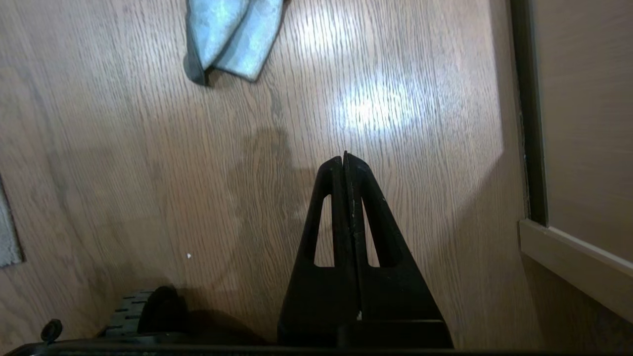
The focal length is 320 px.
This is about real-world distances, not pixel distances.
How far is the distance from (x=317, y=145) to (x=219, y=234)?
0.23 meters

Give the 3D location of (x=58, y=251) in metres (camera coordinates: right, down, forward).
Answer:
(-0.472, 0.143, 0.581)

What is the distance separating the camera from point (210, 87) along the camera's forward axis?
1.734ft

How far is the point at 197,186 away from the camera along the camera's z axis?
0.55m

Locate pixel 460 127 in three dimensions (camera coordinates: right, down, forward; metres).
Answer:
(0.242, -0.079, 0.526)

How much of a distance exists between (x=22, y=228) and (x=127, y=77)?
1.133ft

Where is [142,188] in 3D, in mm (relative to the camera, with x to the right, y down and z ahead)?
(-301, 24, 556)

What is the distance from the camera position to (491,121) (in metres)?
0.53

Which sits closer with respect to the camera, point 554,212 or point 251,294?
point 554,212

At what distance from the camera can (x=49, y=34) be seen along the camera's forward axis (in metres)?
0.52

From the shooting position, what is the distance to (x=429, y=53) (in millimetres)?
513

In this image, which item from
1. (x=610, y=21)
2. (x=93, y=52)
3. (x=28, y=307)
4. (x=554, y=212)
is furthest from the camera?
(x=28, y=307)

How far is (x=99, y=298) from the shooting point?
592 millimetres

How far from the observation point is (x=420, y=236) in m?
0.55

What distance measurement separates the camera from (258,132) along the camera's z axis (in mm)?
537

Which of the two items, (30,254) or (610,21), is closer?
(610,21)

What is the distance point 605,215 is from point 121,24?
2.427 ft

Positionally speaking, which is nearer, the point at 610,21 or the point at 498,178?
the point at 610,21

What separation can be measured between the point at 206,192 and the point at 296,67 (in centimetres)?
26.2

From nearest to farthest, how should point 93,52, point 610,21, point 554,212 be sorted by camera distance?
point 610,21, point 554,212, point 93,52

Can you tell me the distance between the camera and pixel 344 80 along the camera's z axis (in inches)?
20.54

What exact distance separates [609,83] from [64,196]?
813 millimetres

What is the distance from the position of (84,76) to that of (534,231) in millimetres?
780
